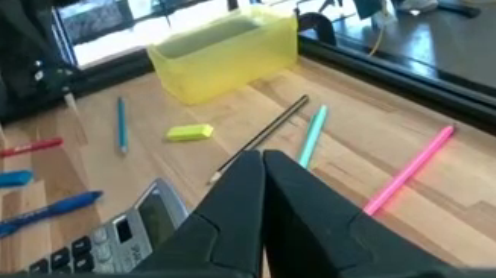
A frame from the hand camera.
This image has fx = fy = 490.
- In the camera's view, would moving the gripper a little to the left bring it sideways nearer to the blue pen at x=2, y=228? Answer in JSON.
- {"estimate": "yes"}
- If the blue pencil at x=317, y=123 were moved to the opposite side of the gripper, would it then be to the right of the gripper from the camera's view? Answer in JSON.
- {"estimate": "no"}
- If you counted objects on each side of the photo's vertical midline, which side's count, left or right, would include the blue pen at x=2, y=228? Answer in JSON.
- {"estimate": "left"}
